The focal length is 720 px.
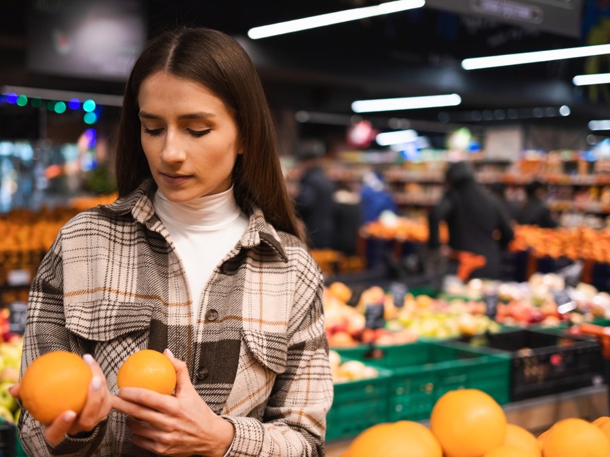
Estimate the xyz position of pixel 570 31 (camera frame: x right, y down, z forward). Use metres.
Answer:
(1.37, -1.02, 3.83)

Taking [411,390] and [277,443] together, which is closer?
[277,443]

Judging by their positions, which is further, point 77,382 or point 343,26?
point 343,26

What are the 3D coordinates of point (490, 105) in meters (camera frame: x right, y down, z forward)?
(4.26, -2.83, 16.84)

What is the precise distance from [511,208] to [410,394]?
343 inches

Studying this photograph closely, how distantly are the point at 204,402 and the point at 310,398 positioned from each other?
0.31 metres

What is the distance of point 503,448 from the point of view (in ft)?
4.27

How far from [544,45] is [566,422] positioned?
7570 mm

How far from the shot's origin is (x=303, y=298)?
1.50 meters

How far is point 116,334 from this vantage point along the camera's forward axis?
1325mm

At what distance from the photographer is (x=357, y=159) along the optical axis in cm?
1834

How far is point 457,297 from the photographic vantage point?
5261mm

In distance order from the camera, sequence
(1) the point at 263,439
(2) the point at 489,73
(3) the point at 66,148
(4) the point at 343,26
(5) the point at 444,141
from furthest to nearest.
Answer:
(5) the point at 444,141 → (3) the point at 66,148 → (2) the point at 489,73 → (4) the point at 343,26 → (1) the point at 263,439

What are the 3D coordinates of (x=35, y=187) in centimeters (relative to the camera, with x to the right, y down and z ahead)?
(-652, -99, 1710)

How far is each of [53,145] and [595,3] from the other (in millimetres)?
15047

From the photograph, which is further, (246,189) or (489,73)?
(489,73)

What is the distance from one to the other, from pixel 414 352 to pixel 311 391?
225 centimetres

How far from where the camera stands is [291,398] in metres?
1.46

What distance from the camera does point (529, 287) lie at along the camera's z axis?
18.8 feet

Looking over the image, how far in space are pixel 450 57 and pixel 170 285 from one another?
29.0ft

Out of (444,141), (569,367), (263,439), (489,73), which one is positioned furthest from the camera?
(444,141)

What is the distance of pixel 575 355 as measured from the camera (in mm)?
3508

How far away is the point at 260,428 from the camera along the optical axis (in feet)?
4.37
